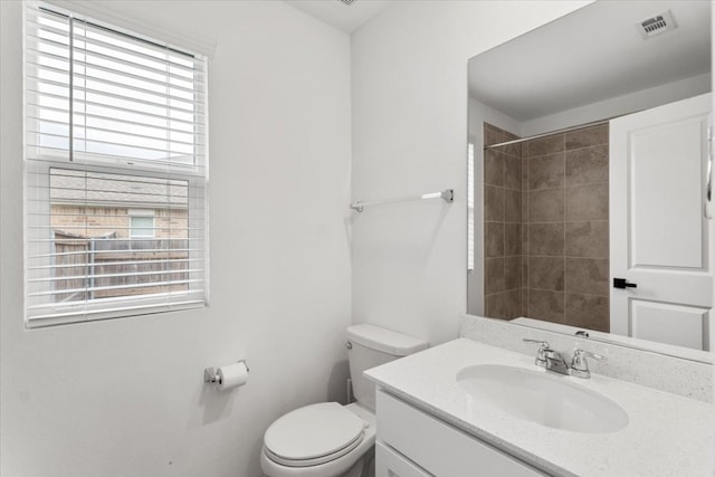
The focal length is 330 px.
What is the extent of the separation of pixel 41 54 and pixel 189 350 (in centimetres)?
121

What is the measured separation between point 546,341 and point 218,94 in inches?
66.3

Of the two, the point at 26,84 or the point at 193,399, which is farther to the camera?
the point at 193,399

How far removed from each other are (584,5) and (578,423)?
1322mm

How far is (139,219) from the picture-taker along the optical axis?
4.42 ft

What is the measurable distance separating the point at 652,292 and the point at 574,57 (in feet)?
2.70

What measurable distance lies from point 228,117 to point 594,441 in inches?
67.1

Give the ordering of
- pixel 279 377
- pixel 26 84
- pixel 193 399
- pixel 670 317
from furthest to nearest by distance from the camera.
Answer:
1. pixel 279 377
2. pixel 193 399
3. pixel 26 84
4. pixel 670 317

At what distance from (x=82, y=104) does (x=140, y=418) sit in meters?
1.22

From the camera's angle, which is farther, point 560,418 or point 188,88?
point 188,88

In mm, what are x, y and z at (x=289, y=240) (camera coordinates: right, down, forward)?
(-355, 12, 1727)

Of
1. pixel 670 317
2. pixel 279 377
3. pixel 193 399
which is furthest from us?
pixel 279 377

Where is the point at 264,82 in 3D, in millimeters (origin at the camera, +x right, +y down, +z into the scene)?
(-465, -779, 1635)

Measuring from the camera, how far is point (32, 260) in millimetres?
1144

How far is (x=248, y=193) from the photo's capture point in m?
1.58

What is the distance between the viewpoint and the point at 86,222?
1236 millimetres

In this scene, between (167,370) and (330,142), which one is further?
(330,142)

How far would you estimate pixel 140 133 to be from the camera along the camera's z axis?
4.39 feet

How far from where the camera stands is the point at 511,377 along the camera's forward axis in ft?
3.66

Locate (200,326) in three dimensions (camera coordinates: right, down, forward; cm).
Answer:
(-69, 39, 143)

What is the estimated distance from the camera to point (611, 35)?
1.06 m

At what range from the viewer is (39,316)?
3.73 ft

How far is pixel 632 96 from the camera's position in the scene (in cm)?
102
